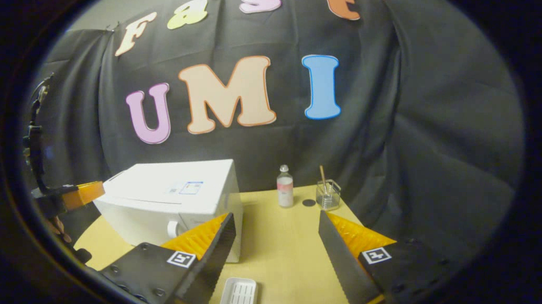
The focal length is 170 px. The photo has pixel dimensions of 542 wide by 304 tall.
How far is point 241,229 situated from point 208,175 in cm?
25.9

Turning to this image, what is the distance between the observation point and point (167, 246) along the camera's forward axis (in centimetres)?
7.6

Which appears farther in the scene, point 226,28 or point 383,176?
point 383,176

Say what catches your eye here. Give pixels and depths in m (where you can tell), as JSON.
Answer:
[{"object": "glass jar", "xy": [328, 195]}, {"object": "small bottle", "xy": [284, 187], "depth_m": 0.591}, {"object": "small white tray", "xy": [238, 297]}]

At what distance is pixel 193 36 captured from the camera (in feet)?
1.615

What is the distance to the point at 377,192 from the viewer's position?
763mm

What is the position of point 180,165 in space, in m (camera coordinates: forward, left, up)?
(0.495, 0.301, -0.053)

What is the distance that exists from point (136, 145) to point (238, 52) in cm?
70.4

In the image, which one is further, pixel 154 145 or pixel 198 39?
pixel 154 145

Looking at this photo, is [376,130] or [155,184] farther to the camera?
[376,130]

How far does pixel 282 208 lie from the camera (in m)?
0.625

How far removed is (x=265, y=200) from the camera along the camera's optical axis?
687mm

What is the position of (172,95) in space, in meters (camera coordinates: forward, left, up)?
(0.579, 0.416, 0.265)

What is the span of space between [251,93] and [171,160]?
502 mm

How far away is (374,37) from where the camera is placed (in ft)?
1.636

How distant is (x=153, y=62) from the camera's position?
20.33 inches

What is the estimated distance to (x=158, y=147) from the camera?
661mm

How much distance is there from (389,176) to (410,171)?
0.145 m
